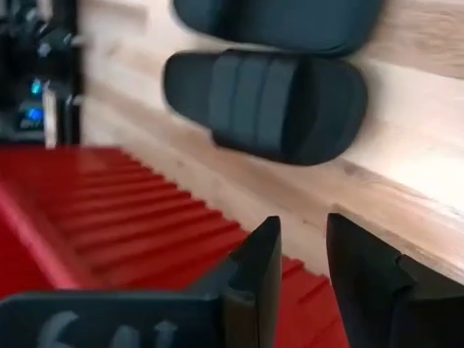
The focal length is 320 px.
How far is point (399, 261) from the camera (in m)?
0.070
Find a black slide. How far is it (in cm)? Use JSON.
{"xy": [278, 103], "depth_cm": 27.1}
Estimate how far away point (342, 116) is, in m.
0.260
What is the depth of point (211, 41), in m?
0.382
